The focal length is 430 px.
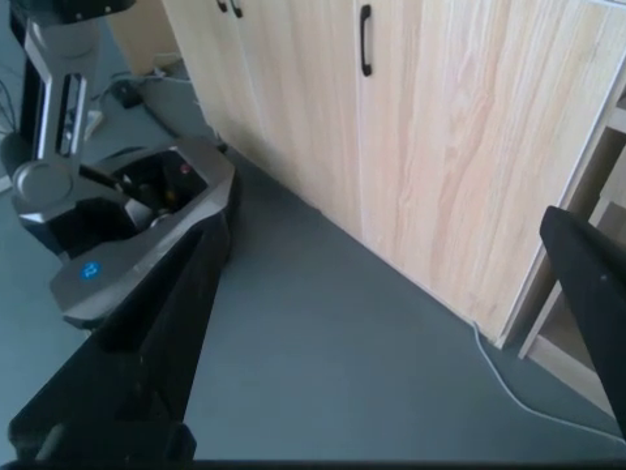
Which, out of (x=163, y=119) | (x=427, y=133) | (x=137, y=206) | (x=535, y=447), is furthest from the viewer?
(x=163, y=119)

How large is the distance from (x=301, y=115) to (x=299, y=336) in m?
0.548

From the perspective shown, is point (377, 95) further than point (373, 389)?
No

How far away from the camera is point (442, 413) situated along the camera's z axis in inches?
36.78

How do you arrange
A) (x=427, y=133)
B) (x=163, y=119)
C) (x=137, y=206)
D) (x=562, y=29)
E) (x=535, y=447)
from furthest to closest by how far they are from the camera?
(x=163, y=119) > (x=137, y=206) > (x=535, y=447) > (x=427, y=133) > (x=562, y=29)

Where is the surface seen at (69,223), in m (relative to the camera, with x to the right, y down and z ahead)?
(-0.641, -0.028, 1.187)

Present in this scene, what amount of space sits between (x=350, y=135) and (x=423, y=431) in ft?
2.198

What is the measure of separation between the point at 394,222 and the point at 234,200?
1.527ft

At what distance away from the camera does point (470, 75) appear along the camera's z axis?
633 mm

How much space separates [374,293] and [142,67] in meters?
1.405

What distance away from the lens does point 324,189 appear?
1168 mm

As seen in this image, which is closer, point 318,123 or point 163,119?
point 318,123

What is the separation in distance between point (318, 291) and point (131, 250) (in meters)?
0.482

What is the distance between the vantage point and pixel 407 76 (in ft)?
2.381

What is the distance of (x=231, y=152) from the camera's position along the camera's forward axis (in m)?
1.535

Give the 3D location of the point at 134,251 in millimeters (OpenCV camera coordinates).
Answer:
(-430, 42, 1079)

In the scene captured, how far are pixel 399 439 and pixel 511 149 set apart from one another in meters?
0.651

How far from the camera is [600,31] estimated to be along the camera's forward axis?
0.475m

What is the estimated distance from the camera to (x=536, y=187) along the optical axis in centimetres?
65.5

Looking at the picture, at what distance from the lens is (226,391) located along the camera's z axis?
1.045 meters

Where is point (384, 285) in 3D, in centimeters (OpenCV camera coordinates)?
(19.5, 13.7, 113.7)

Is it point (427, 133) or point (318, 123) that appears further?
point (318, 123)

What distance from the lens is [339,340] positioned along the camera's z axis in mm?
1070
